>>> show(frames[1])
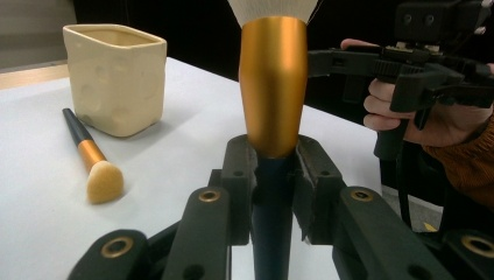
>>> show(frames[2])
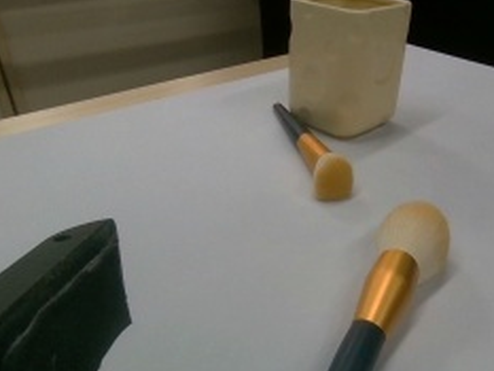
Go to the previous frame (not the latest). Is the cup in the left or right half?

Left

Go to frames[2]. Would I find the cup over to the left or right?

Right

